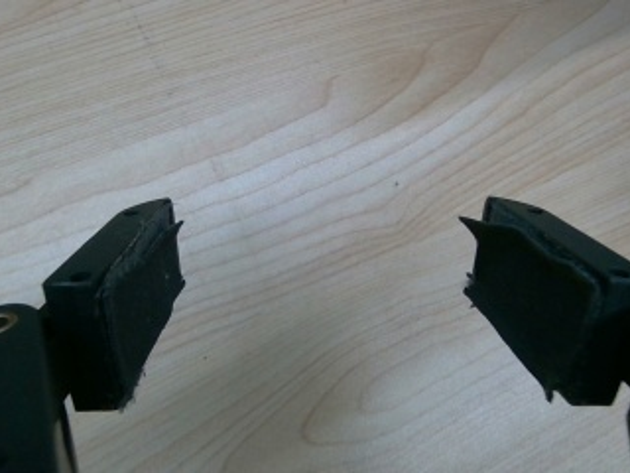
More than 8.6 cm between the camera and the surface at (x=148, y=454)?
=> yes
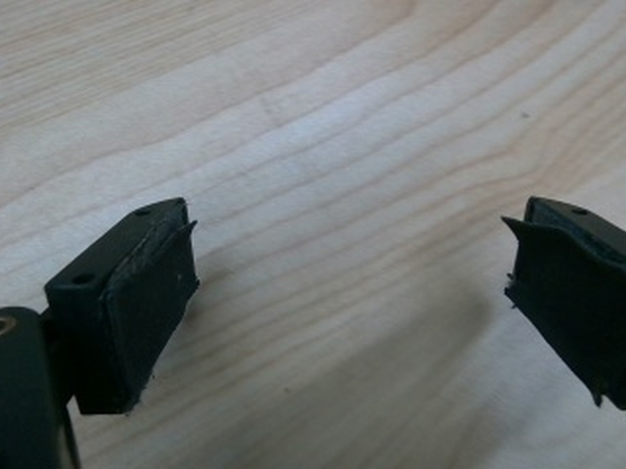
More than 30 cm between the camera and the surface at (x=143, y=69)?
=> no
